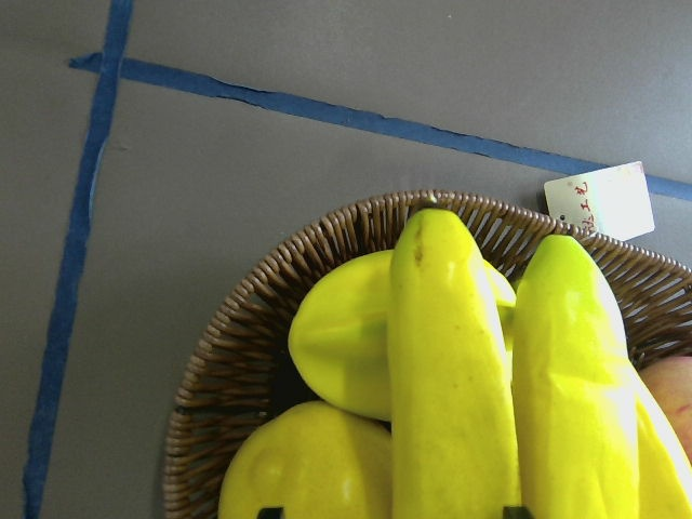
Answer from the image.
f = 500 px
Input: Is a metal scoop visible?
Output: no
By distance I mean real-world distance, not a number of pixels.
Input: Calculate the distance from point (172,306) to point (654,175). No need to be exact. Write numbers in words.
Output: twenty-eight centimetres
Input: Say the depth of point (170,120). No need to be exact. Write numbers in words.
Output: twenty-four centimetres
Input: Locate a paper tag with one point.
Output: (600,201)
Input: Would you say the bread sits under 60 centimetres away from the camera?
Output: not in this picture
